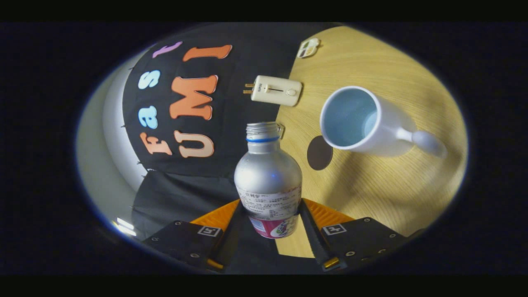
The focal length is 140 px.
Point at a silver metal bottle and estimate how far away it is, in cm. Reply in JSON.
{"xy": [268, 177], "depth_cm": 9.8}
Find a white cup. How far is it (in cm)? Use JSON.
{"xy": [357, 120], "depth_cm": 15.3}
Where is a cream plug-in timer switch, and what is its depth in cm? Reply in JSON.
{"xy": [275, 90], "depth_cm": 39.6}
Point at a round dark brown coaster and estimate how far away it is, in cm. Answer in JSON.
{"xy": [319, 153], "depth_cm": 30.7}
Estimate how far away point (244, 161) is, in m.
0.109
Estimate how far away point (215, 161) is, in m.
1.159
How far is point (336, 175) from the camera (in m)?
0.239
